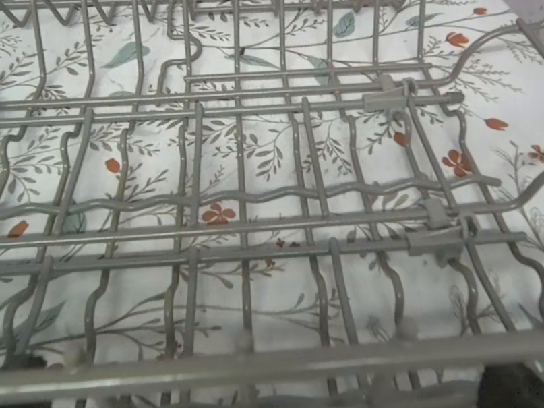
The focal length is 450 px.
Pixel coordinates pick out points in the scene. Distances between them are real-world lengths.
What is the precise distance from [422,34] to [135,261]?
222mm

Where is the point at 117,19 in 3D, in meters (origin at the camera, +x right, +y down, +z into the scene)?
(-0.106, -0.120, 0.296)

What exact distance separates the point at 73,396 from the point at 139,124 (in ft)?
0.59

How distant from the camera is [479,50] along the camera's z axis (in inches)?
11.25

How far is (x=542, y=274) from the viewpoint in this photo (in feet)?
0.65

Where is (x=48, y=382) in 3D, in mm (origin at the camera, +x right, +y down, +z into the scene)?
(-38, 27, 81)

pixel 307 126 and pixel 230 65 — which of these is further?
pixel 230 65

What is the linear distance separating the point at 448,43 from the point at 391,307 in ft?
0.60

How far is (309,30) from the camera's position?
0.29m

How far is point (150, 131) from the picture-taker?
23.9cm

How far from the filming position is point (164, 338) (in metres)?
0.18

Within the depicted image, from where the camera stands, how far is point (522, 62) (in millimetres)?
279

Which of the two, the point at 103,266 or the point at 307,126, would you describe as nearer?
the point at 103,266

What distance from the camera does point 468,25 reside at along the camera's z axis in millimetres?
301

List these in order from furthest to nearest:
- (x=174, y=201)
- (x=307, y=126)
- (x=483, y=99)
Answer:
(x=483, y=99) → (x=307, y=126) → (x=174, y=201)

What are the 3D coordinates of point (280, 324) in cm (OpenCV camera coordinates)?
(0.3, 4.2, 18.7)

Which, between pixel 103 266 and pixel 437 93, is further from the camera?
pixel 437 93

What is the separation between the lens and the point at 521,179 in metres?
0.23

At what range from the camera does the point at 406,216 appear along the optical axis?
0.21 m

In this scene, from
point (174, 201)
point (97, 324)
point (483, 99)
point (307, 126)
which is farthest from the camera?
point (483, 99)

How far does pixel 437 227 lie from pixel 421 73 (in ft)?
0.34

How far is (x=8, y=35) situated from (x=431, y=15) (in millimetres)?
290

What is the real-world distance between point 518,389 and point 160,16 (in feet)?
0.94
